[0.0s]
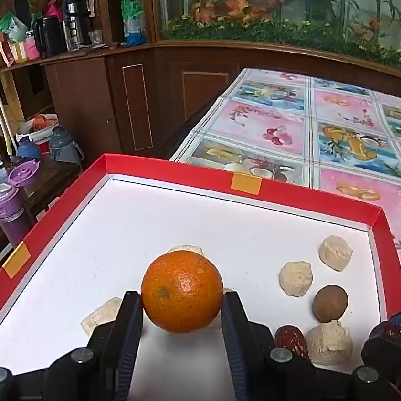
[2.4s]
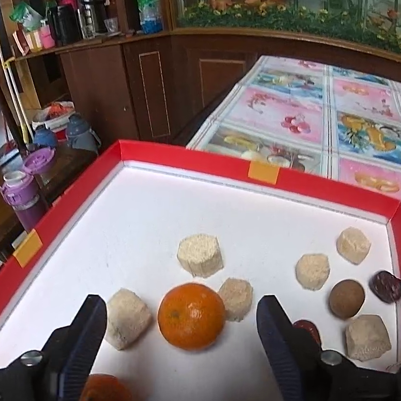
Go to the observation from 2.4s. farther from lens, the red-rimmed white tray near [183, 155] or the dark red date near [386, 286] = the red-rimmed white tray
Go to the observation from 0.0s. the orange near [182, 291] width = 3.2 cm
